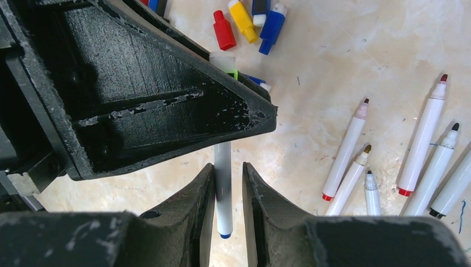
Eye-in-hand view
Input: gripper has to go right for the white pen near (337, 172)?
Output: Yes
Input: How close are the fingertips to the red cap near (223, 30), distance-wise, in cm?
Output: 13.1 cm
Input: How far forward is the white pen near (337, 172), measured from the fingertips along where the gripper points, in cm?
Output: 2.1 cm
